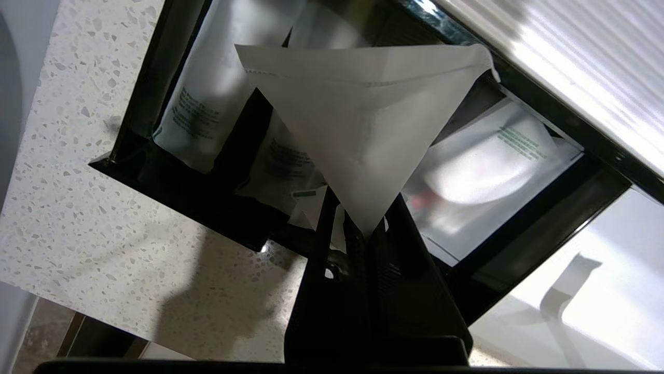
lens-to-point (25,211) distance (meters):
0.216
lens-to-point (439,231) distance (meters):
0.197
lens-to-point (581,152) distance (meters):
0.166
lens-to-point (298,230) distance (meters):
0.186
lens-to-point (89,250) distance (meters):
0.228
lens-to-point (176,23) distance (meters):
0.136
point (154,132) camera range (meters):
0.173
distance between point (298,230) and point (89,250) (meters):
0.153
